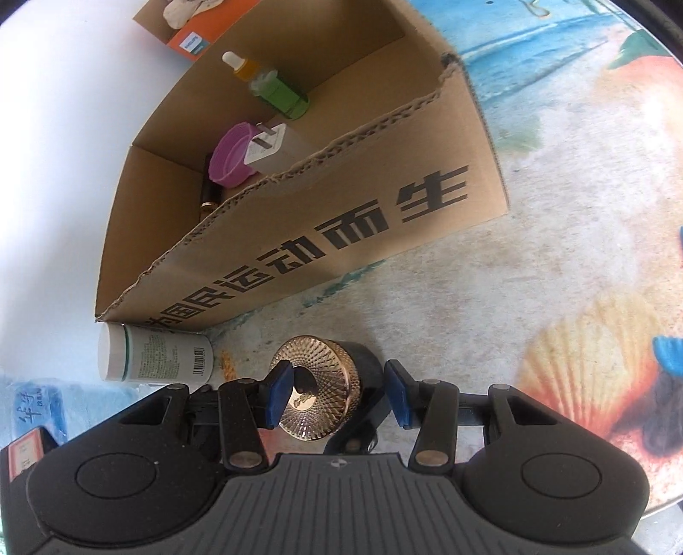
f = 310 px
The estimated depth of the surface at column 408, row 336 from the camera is 171 mm.
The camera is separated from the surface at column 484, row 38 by 169 mm.
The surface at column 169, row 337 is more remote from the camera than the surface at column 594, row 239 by 124 mm.
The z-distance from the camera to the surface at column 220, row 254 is 143 mm.
